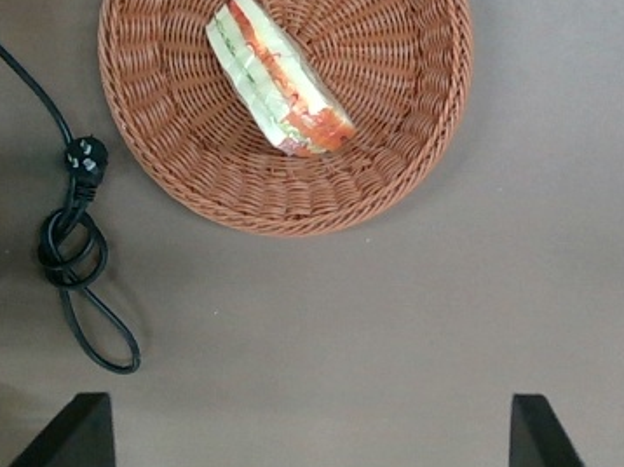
A string stretched from the surface at (162, 150) to the surface at (534, 338) would measure 0.384 meters.
The surface at (162, 150) has a depth from the camera of 0.565 meters.
The direct distance between the surface at (443, 286) and the surface at (577, 284) works out to 0.127 meters.
In camera coordinates, the surface at (326, 114) has a depth of 0.478 meters.
The surface at (577, 284) is at a depth of 0.622 meters.
In this image, the depth of the surface at (309, 265) is roughly 0.634 meters.
